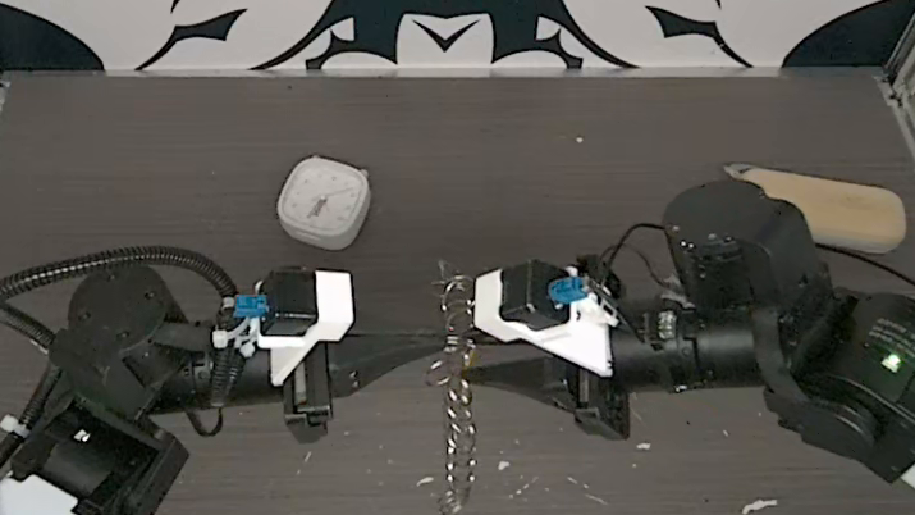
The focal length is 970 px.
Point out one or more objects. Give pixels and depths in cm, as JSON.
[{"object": "white square timer", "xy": [323, 201], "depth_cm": 106.8}]
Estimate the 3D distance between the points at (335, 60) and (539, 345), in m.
0.78
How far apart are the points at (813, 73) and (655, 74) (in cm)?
20.4
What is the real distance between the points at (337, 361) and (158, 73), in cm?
76.4
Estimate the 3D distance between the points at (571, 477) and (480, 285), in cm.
43.2
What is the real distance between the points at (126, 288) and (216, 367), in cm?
8.4
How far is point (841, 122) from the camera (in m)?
1.23
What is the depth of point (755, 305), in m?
0.51
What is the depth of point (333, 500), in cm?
89.7
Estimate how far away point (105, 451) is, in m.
0.57
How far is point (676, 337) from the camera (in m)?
0.55
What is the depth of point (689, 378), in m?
0.56
